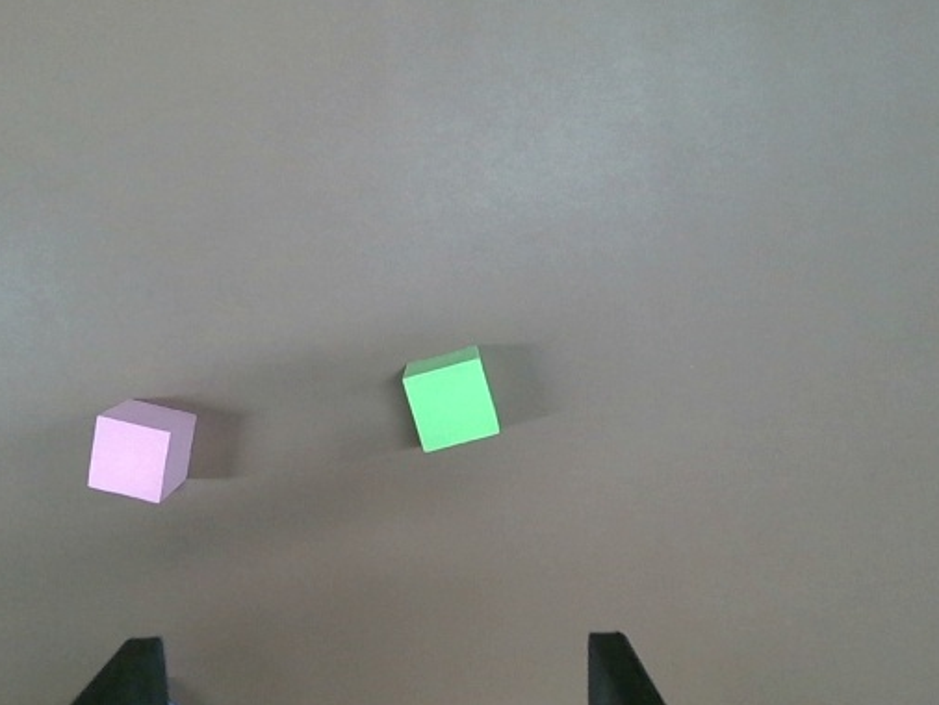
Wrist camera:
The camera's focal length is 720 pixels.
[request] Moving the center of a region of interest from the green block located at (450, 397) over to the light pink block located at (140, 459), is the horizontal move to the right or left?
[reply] Left.
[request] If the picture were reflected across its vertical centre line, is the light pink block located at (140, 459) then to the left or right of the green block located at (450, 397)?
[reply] Right.
